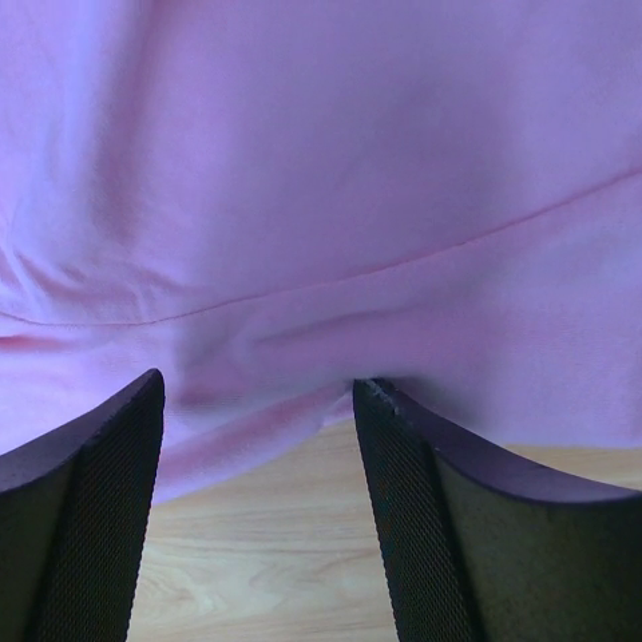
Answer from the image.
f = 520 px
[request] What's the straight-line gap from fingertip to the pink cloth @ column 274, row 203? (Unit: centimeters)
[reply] 5
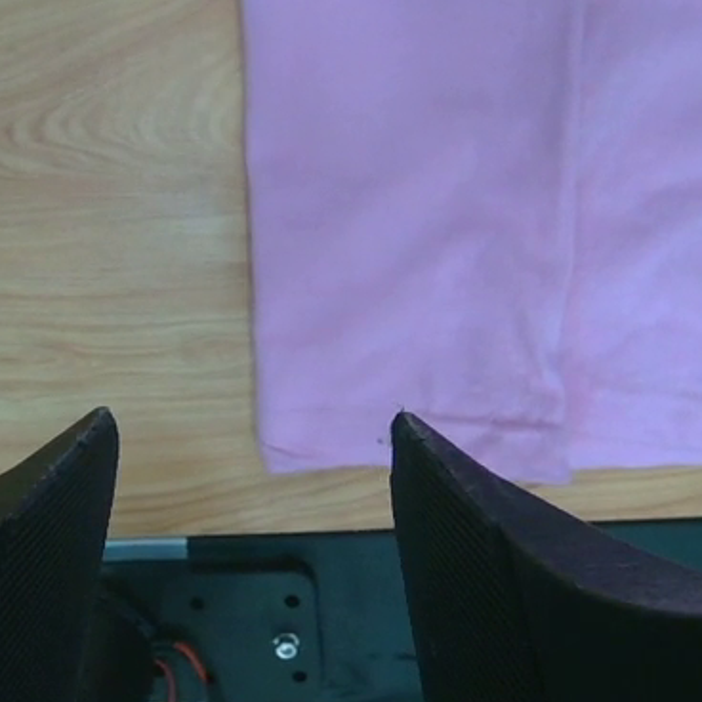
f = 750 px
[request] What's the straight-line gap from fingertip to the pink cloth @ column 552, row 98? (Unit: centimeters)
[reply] 17
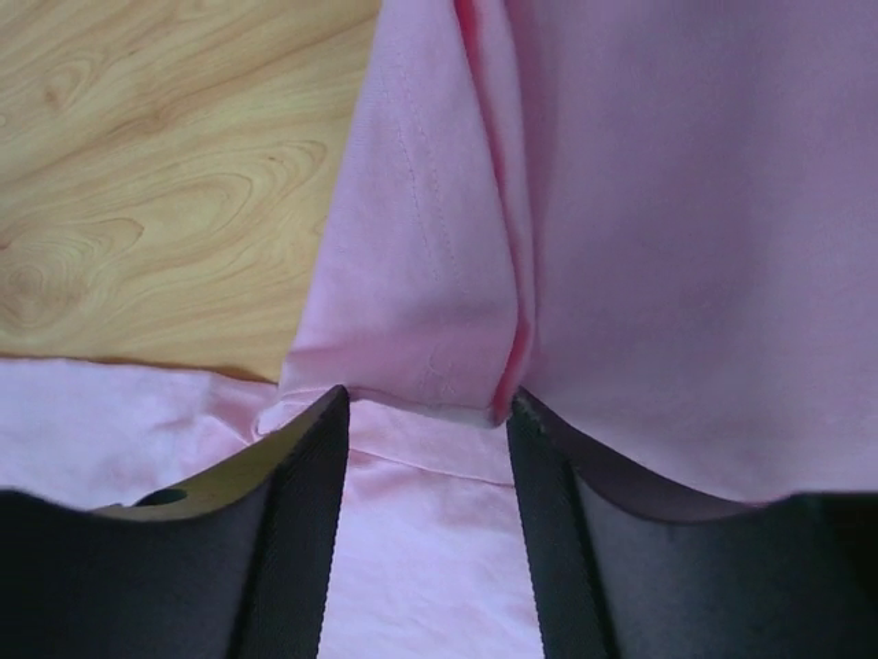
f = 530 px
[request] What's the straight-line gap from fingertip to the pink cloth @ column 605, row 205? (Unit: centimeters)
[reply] 7
